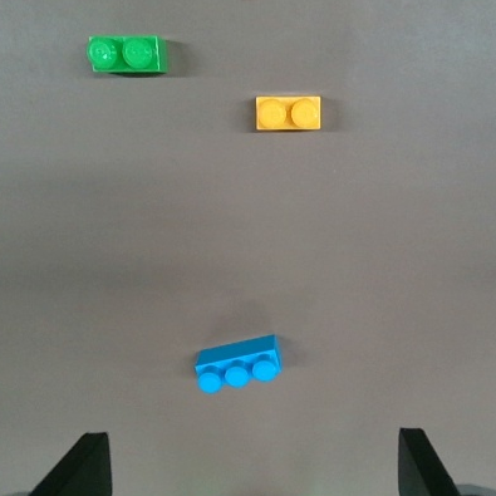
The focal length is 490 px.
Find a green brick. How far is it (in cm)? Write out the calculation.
Position in the image: (112, 54)
Opposite edges: (88, 55), (166, 55)
Size in pixels = 166 - 88 = 78 px
Actual size ≈ 6.9 cm
Depth = focal length × actual size / size in pixels = 490 × 6.9 / 78 = 43.3 cm
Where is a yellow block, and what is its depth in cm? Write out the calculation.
Position in the image: (276, 112)
Opposite edges: (256, 113), (319, 113)
Size in pixels = 319 - 256 = 63 px
Actual size ≈ 5.9 cm
Depth = focal length × actual size / size in pixels = 490 × 5.9 / 63 = 45.9 cm
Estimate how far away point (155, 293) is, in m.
0.57
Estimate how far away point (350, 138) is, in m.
0.52
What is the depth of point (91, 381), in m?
0.60
